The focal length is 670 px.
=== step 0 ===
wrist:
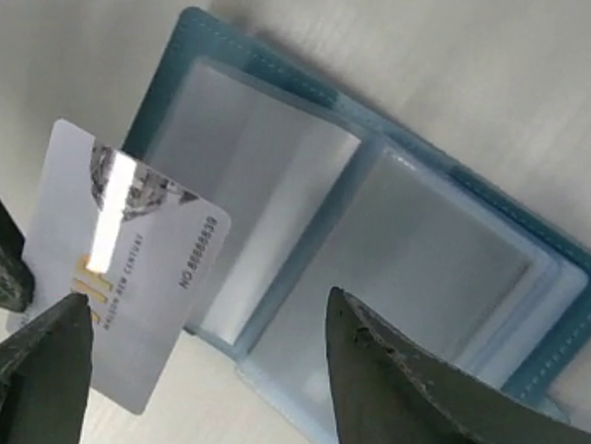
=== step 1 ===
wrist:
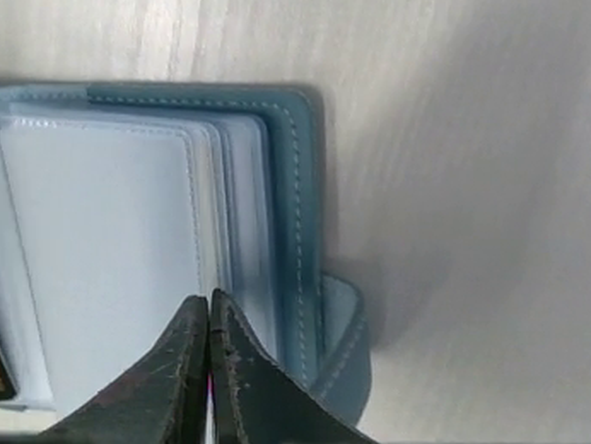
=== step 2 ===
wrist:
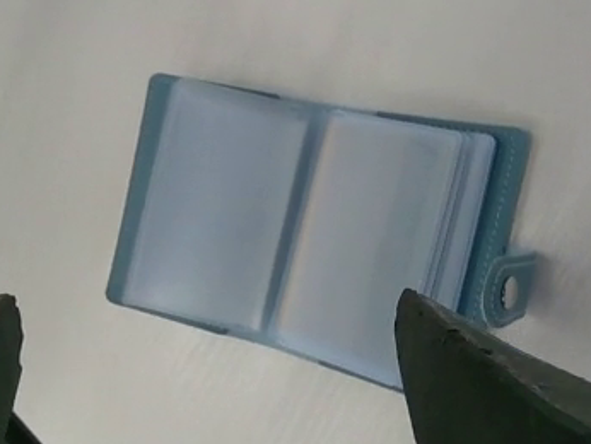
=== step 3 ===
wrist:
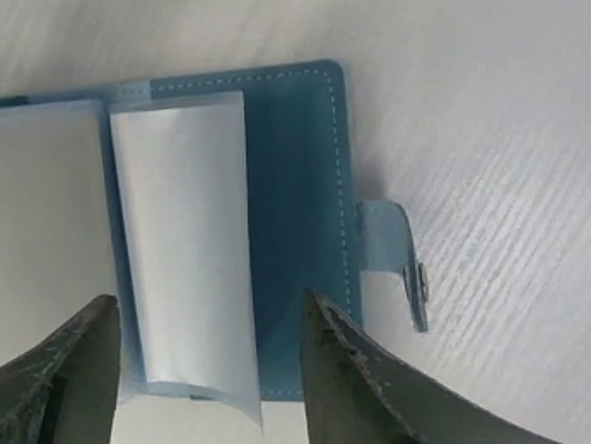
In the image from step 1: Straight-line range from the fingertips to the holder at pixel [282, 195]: 30 millimeters.
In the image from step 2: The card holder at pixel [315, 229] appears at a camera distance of 266 millimeters.
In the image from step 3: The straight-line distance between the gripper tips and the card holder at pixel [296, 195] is 63 millimeters.
